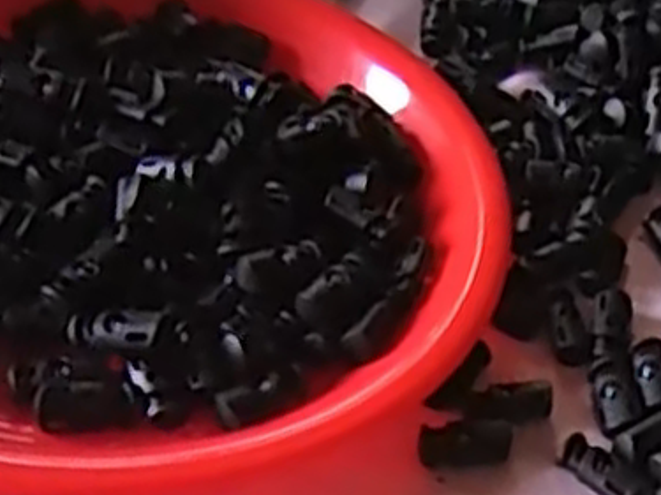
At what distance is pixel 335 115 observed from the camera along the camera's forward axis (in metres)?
0.43

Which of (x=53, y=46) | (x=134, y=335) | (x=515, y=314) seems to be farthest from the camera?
(x=53, y=46)

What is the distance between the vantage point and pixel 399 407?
1.152ft

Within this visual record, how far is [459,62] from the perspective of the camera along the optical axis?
1.608ft

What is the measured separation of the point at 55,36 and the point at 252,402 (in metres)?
0.17

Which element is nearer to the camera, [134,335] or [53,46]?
[134,335]

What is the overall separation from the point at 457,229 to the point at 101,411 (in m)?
0.14

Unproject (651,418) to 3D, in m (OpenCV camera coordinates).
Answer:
(0.098, 0.052, 0.353)

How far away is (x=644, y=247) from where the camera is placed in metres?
0.42

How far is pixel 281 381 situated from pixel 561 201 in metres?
0.13

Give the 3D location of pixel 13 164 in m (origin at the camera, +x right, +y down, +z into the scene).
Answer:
(-0.101, -0.026, 0.388)

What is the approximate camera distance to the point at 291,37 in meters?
0.47

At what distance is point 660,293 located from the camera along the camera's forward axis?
401mm

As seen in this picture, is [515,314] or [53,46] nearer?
[515,314]

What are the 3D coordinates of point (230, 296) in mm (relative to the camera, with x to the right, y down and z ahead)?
(-31, 15, 370)

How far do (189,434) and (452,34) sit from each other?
9.17 inches

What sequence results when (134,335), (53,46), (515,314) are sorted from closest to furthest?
1. (134,335)
2. (515,314)
3. (53,46)

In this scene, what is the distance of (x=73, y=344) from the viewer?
0.35 metres

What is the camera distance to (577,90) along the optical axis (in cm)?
45.9

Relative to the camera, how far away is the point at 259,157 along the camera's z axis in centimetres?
40.0

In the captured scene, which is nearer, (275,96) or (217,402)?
(217,402)

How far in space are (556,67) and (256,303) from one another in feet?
0.60
